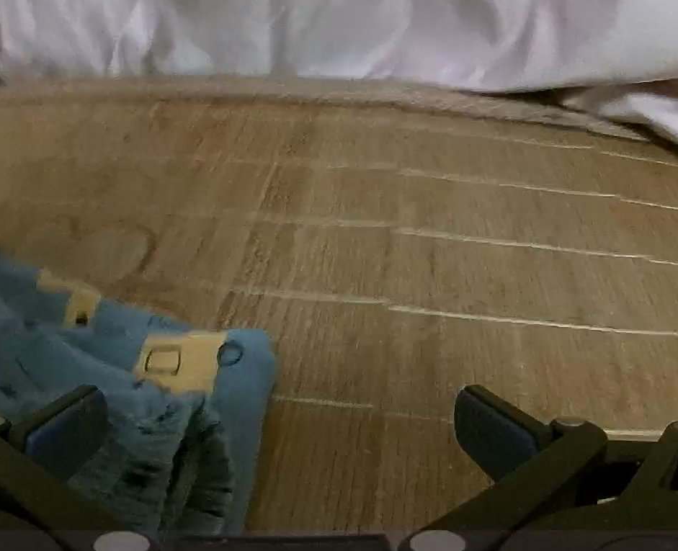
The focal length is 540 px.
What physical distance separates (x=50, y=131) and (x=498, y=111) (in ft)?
1.199

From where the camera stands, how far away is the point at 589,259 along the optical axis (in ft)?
0.884

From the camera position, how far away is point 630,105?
1.246ft

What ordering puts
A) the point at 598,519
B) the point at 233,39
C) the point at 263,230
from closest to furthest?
the point at 598,519 → the point at 263,230 → the point at 233,39

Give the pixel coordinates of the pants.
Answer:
(45, 362)

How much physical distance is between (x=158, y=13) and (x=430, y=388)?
40.2cm

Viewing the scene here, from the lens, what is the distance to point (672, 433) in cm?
8.2

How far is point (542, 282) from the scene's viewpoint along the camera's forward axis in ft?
0.838

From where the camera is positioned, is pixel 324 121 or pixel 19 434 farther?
pixel 324 121

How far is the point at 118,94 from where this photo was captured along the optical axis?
1.418ft

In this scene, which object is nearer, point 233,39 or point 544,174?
point 544,174

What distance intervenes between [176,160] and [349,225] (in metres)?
0.138

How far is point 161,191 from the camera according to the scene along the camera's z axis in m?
0.318

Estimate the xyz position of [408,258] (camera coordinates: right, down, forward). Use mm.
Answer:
(35, -9, 269)

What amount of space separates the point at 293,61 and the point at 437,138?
175mm

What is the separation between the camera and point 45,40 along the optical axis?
464 millimetres

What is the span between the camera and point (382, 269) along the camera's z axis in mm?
263

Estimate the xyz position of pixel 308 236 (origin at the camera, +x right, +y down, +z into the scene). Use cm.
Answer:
(-1.6, -2.0, 28.2)
